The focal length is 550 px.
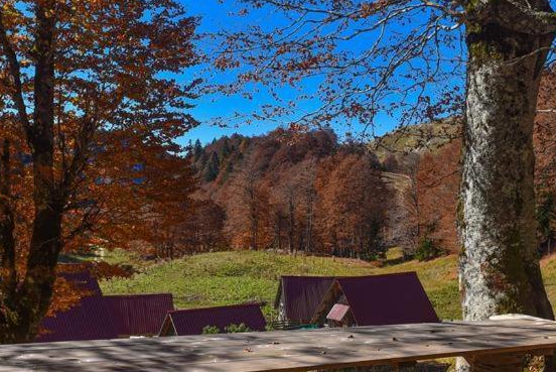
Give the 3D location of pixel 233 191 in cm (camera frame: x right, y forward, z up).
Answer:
(-631, 7825, -93)

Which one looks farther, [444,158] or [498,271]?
[444,158]

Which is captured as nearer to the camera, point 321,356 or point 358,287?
point 321,356

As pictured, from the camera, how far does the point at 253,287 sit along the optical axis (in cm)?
4726

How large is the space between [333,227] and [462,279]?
62.0m

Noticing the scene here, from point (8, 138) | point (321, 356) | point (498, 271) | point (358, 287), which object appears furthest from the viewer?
point (358, 287)

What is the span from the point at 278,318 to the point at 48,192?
2356 cm

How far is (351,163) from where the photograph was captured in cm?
7209

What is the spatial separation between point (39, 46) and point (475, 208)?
8.69 m

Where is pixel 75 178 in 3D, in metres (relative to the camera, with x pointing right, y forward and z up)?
(-4.08, 11.21, 0.11)

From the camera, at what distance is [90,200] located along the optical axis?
11351 mm

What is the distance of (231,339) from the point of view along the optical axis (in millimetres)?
5359

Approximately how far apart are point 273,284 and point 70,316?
24712mm

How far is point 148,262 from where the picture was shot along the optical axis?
6080cm

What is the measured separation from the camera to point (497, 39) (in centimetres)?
827

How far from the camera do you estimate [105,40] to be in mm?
11179

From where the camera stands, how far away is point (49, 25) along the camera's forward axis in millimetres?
11097

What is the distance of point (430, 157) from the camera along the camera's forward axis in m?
61.9

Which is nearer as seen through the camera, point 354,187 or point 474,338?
point 474,338

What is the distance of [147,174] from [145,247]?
147 feet

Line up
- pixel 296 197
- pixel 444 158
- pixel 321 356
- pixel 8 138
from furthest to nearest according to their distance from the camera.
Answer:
pixel 296 197
pixel 444 158
pixel 8 138
pixel 321 356

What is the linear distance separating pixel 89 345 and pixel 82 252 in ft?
26.0

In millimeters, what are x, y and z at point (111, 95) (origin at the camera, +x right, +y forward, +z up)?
(-3339, 11347, 1777)
